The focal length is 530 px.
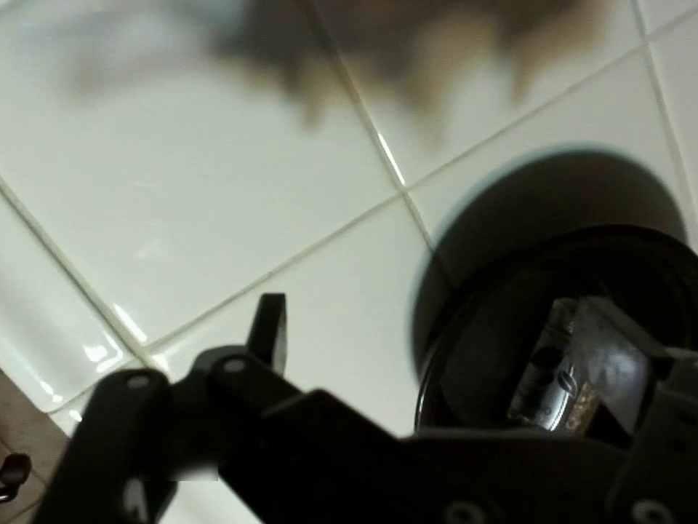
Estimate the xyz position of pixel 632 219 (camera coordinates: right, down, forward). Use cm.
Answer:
(16.8, -2.5, 32.4)

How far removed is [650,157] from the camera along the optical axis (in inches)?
12.40

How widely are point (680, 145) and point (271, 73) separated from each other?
0.242 metres

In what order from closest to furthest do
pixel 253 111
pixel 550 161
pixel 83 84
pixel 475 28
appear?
pixel 83 84, pixel 253 111, pixel 475 28, pixel 550 161

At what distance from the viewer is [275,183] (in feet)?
0.828

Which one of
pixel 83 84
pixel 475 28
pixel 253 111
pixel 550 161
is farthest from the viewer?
pixel 550 161

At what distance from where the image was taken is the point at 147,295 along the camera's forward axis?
0.812ft

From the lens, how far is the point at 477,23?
261 mm

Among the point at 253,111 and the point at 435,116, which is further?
the point at 435,116

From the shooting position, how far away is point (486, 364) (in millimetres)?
312

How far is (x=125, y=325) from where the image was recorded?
248 millimetres

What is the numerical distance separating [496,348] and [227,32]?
219mm

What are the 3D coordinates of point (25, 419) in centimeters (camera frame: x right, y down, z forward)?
(-71.9, 35.0, 115.6)

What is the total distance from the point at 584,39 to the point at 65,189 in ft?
0.863

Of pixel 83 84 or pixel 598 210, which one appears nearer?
pixel 83 84

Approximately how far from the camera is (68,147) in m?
0.220

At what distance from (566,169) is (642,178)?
0.053m

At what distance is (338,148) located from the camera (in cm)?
25.7

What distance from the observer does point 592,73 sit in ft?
0.947

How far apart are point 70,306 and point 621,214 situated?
30.2cm

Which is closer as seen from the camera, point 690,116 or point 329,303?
point 329,303

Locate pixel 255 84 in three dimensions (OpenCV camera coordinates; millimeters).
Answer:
(-42, -79, 237)

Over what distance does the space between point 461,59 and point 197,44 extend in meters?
0.126
